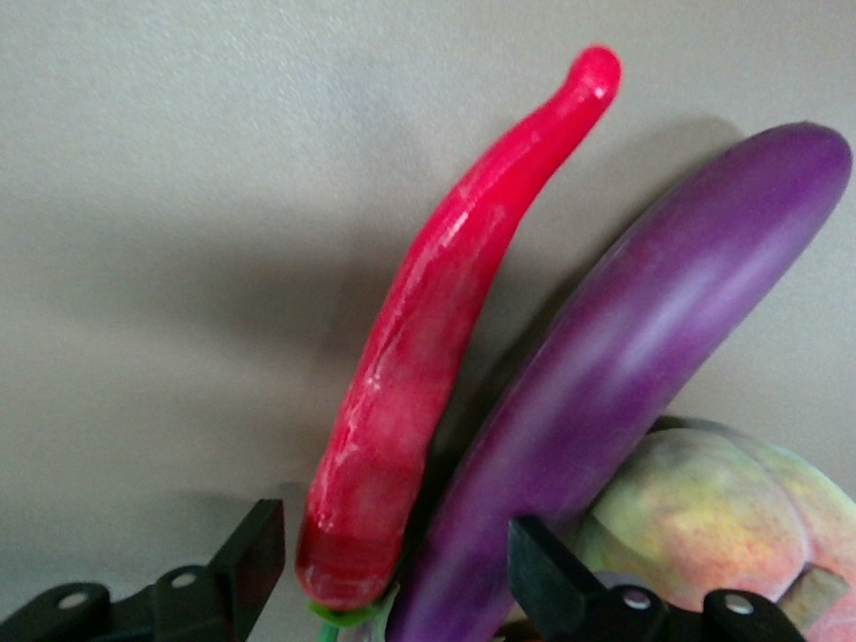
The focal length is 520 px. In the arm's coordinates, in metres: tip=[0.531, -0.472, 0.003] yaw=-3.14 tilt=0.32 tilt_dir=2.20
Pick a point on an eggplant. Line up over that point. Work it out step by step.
Eggplant: at (664, 297)
Spot straight below the gripper: (399, 522)
Gap right in the picture ~ 0.063 m
Gap up in the picture ~ 0.078 m
Picture right, in the arm's axes = (cos(yaw), sin(yaw)) = (cos(-3.14), sin(-3.14)) = (-1.000, -0.002)
Picture up, in the arm's axes = (-sin(yaw), cos(yaw)) = (0.002, -1.000)
Move = gap right * picture right + gap up * picture up = 0.063 * (-1.000, -0.002) + 0.078 * (0.002, -1.000) = (-0.063, -0.078) m
New position = tip + move = (0.531, -0.472) + (-0.063, -0.078) = (0.468, -0.550) m
Distance to move = sqrt((-0.063)**2 + (-0.078)**2) = 0.100 m
Already lined up (within 0.02 m)? 0.100 >= 0.02, so no
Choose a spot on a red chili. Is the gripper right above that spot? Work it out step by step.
Red chili: at (367, 480)
Spot straight below the gripper: (399, 522)
Gap right in the picture ~ -0.009 m
Gap up in the picture ~ 0.027 m
Picture right, in the arm's axes = (cos(yaw), sin(yaw)) = (cos(-3.14), sin(-3.14)) = (-1.000, -0.002)
Picture up, in the arm's axes = (-sin(yaw), cos(yaw)) = (0.002, -1.000)
Move = gap right * picture right + gap up * picture up = -0.009 * (-1.000, -0.002) + 0.027 * (0.002, -1.000) = (0.009, -0.027) m
New position = tip + move = (0.531, -0.472) + (0.009, -0.027) = (0.540, -0.499) m
Distance to move = sqrt(0.009**2 + (-0.027)**2) = 0.028 m
Lined up (within 0.02 m)? 0.028 >= 0.02, so no
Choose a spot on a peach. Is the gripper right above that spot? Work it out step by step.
Peach: at (709, 508)
Spot straight below the gripper: (399, 522)
Gap right in the picture ~ 0.074 m
Gap up in the picture ~ 0.025 m
Picture right, in the arm's axes = (cos(yaw), sin(yaw)) = (cos(-3.14), sin(-3.14)) = (-1.000, -0.002)
Picture up, in the arm's axes = (-sin(yaw), cos(yaw)) = (0.002, -1.000)
Move = gap right * picture right + gap up * picture up = 0.074 * (-1.000, -0.002) + 0.025 * (0.002, -1.000) = (-0.074, -0.025) m
New position = tip + move = (0.531, -0.472) + (-0.074, -0.025) = (0.457, -0.497) m
Distance to move = sqrt((-0.074)**2 + (-0.025)**2) = 0.078 m
Lined up (within 0.02 m)? 0.078 >= 0.02, so no
